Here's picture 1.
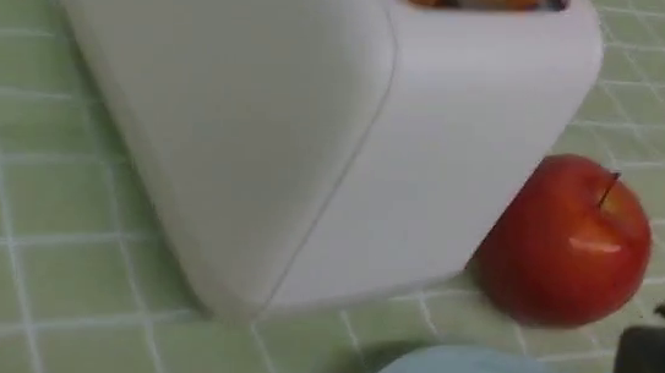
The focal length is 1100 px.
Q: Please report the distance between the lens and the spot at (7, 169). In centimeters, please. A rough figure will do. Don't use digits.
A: forty-six centimetres
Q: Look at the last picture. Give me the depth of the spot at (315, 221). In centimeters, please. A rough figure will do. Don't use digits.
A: forty centimetres
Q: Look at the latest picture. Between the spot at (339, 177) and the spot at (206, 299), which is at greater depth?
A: the spot at (206, 299)
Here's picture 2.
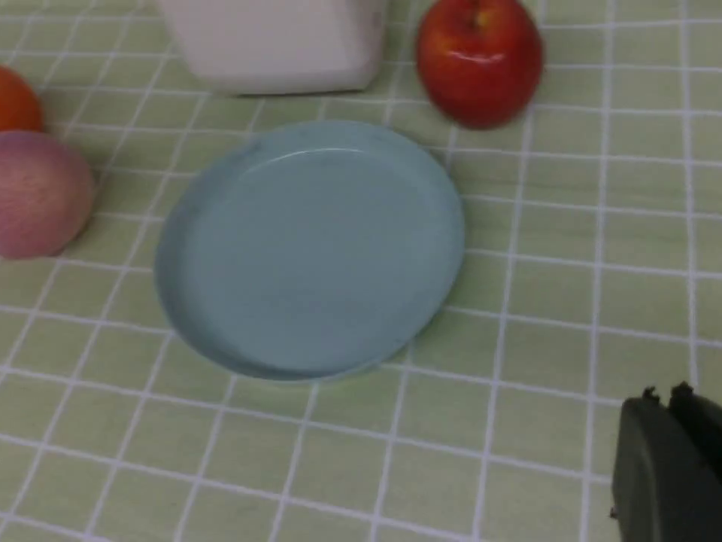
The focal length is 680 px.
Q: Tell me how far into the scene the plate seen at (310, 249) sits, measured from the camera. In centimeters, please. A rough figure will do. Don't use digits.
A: forty-two centimetres
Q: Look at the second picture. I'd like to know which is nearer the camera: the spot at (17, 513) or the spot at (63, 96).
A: the spot at (17, 513)
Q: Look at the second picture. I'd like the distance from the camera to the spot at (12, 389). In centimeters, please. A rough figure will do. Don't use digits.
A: forty-two centimetres
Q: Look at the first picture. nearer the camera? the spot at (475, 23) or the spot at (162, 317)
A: the spot at (475, 23)
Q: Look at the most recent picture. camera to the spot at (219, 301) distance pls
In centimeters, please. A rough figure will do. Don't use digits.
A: forty-one centimetres
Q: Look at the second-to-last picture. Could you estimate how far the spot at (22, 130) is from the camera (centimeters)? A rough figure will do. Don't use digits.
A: forty-eight centimetres
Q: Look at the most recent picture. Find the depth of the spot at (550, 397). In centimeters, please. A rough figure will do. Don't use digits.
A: thirty-four centimetres
